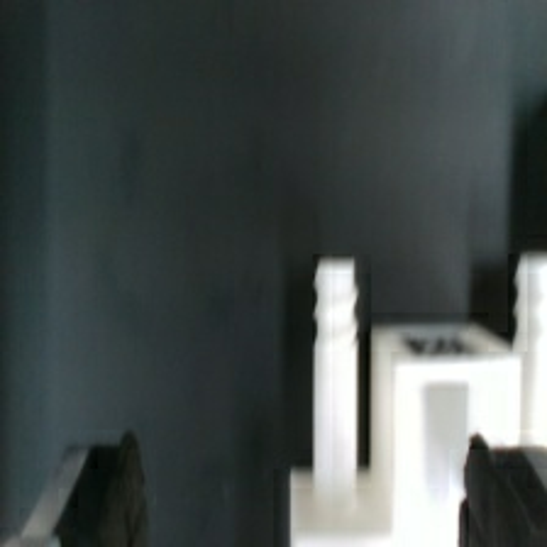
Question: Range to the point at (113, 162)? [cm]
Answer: Approximately 14.5 cm

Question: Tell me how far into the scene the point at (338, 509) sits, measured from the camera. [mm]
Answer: Approximately 131 mm

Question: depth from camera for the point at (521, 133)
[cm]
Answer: Approximately 14.7 cm

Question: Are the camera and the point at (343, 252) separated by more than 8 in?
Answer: No

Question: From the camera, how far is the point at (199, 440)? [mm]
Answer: Approximately 150 mm

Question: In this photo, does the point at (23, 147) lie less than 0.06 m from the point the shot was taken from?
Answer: No

